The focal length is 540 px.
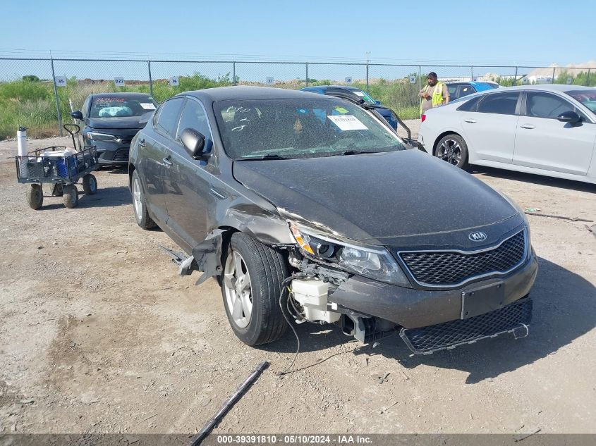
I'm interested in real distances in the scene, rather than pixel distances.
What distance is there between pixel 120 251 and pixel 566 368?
427cm

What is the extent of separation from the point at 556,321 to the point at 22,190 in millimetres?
8326

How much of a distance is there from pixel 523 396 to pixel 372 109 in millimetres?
3641

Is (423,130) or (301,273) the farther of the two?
(423,130)

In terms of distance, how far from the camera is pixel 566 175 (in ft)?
26.3

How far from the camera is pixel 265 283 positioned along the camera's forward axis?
3.22 meters

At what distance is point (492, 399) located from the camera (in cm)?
306

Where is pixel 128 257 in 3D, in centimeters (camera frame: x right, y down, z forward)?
(-173, 35, 548)

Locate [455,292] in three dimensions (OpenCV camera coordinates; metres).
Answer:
(0.87, 0.38, 2.98)

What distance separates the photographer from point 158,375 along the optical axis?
3.33 m

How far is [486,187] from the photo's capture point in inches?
156

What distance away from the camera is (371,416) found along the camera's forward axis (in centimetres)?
293

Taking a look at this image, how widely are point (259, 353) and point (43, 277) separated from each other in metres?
2.53

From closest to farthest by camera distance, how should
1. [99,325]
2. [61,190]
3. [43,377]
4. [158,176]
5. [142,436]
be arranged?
[142,436], [43,377], [99,325], [158,176], [61,190]

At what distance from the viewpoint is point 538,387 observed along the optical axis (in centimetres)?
317

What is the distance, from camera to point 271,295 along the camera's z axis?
3.23 meters

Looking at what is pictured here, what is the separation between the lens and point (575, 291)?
14.8ft

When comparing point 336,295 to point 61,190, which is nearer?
point 336,295

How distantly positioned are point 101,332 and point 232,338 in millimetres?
967

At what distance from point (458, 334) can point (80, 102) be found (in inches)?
820

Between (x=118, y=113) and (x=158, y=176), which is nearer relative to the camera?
(x=158, y=176)

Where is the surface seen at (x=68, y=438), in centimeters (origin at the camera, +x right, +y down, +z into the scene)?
(-117, 111, 276)

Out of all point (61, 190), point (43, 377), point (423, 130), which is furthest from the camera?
point (423, 130)
